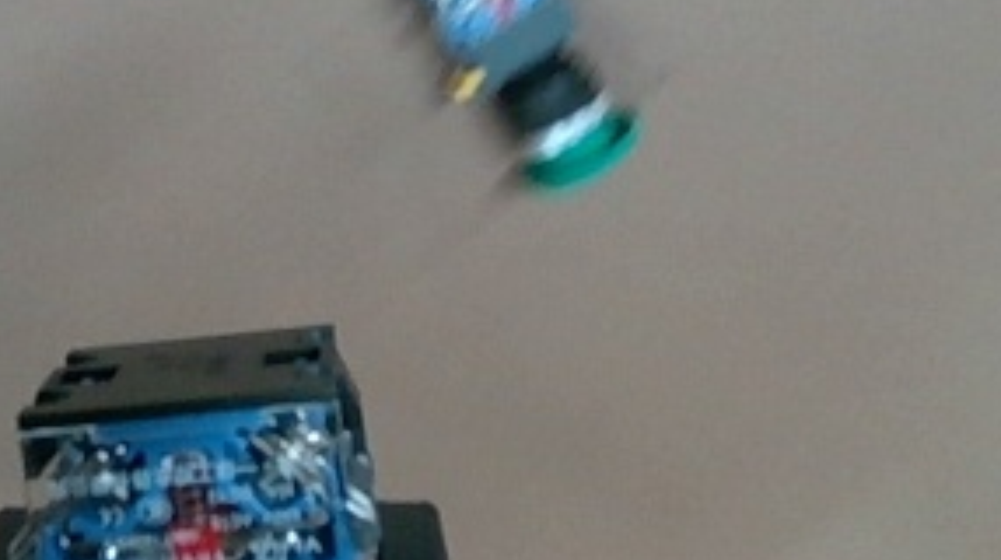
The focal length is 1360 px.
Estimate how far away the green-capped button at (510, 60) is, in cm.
39.8
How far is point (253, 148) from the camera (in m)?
0.411
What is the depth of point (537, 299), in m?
0.432
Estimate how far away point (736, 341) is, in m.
0.443
